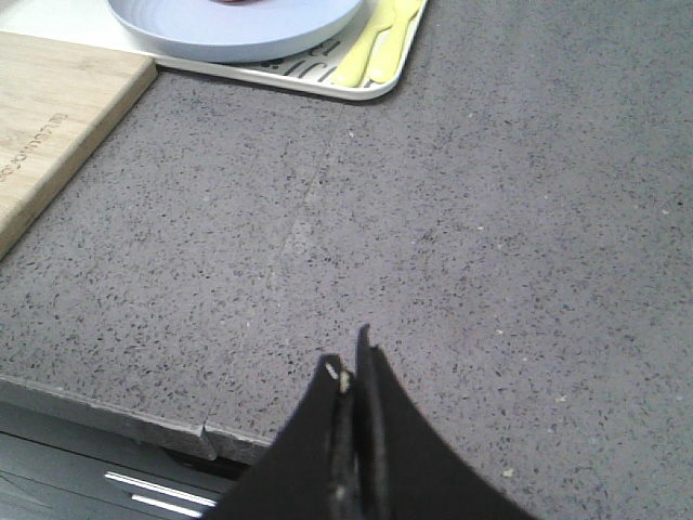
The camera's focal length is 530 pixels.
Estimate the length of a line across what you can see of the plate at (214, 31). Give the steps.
True size ≈ 16.3 cm
Edges: (130, 31), (339, 31)
Apparent size = 339 - 130 = 209 px
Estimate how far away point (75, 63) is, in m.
0.419
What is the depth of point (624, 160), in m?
0.371
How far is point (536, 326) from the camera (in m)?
0.286
